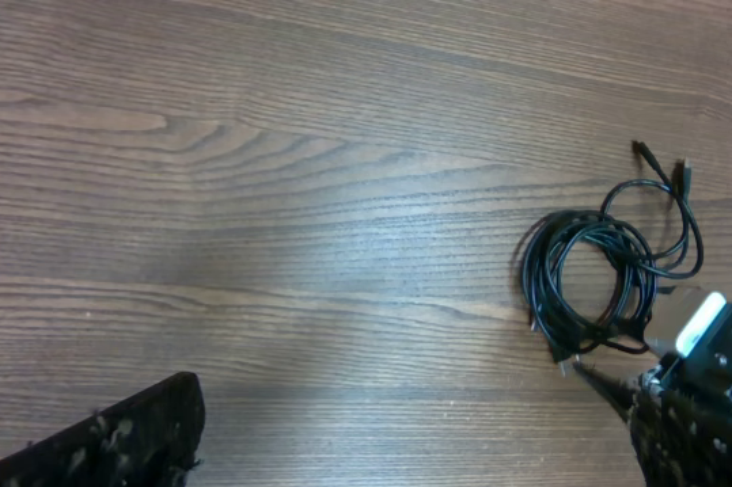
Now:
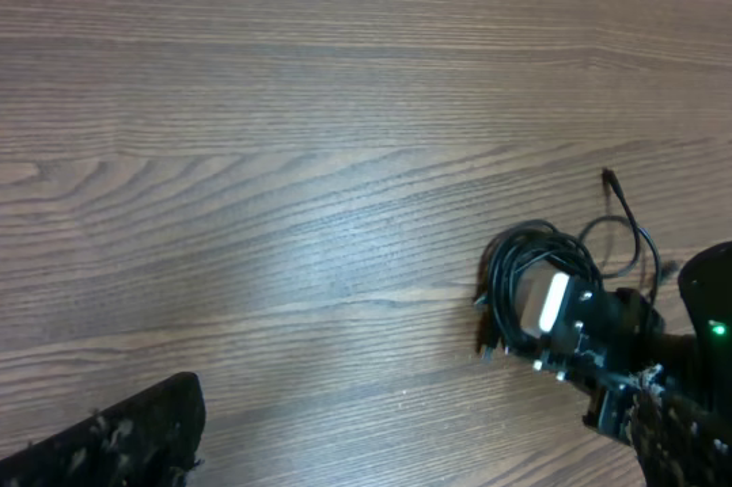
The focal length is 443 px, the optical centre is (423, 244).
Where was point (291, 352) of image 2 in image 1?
[353, 339]
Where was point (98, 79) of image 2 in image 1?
[232, 49]
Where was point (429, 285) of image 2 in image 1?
[497, 303]
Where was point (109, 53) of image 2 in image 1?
[246, 27]
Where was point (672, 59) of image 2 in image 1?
out of view
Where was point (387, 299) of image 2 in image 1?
[453, 307]
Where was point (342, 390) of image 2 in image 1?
[393, 387]
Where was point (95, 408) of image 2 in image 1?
[170, 352]
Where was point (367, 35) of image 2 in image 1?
[483, 47]
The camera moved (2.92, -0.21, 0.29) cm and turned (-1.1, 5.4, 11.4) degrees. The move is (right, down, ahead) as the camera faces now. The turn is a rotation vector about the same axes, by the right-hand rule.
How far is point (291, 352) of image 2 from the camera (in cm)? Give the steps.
In image 1: (353, 339)
Lens distortion: small
Without the rotation = (353, 339) rotated by (1.1, -5.4, -11.4) degrees = (330, 348)
Parallax in x = 330 − 291 = 39 px
Pixels from centre = 330 − 423 = -93 px
Depth = (focal length × move right − pixels from centre × move ahead) ÷ parallax = (443 × 2.92 − (-93) × 0.29) ÷ 39 = (1293.56 − (-26.97)) ÷ 39 = 1320.53 ÷ 39 = 33.9 cm
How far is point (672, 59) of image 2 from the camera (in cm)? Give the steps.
In image 1: out of view, so can't triangulate
Estimated depth ≈ 50.3 cm
